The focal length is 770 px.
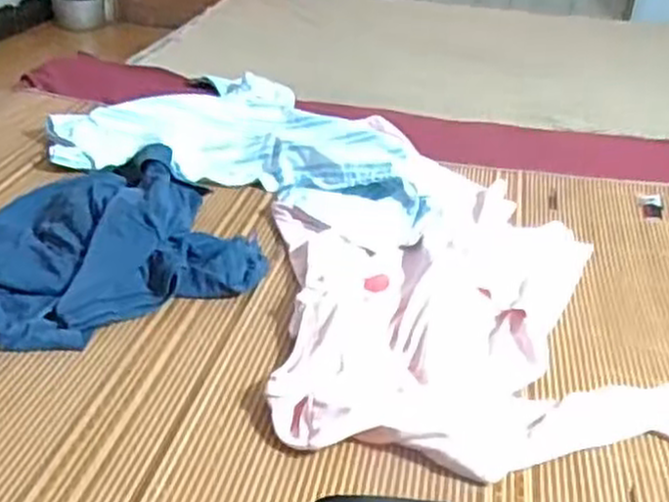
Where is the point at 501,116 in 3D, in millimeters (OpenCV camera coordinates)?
(314, -251, 1467)

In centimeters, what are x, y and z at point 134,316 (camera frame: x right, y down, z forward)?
(-20.7, 6.8, 78.9)

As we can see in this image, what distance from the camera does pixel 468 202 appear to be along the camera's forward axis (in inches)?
42.69

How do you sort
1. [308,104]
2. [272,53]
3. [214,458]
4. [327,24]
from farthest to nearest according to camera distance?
1. [327,24]
2. [272,53]
3. [308,104]
4. [214,458]

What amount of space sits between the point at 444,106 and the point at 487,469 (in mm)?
987

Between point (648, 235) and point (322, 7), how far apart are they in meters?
1.255

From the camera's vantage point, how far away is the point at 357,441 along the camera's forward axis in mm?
660

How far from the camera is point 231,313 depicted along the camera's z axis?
809 mm

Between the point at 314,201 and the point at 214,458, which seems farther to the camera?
the point at 314,201

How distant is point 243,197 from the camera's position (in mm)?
1058

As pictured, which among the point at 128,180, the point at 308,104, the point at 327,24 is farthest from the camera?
the point at 327,24

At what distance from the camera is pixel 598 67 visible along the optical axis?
176.3cm

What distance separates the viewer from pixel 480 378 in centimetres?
74.4

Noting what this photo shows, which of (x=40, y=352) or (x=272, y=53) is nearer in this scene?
(x=40, y=352)

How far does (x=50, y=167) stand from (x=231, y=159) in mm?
250

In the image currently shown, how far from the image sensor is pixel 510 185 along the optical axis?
1.147 m

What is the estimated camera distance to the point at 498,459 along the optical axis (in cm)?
64.6

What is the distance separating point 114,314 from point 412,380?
30.8 centimetres

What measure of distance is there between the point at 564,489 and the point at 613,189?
64.4 centimetres

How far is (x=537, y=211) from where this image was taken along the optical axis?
3.587 feet

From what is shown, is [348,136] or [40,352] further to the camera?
[348,136]

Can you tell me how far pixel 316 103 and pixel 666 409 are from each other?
2.954ft

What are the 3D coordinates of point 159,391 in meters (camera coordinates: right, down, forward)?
(-0.159, 0.128, 0.689)
